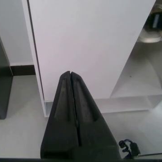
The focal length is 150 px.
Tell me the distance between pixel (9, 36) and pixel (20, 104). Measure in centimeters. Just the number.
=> 32.5
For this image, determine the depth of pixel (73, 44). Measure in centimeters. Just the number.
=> 36.4
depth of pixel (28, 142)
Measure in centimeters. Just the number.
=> 59.5
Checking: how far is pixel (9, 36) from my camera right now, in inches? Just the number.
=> 24.0
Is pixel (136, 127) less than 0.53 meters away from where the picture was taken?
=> no
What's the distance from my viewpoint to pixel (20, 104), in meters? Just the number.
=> 0.691
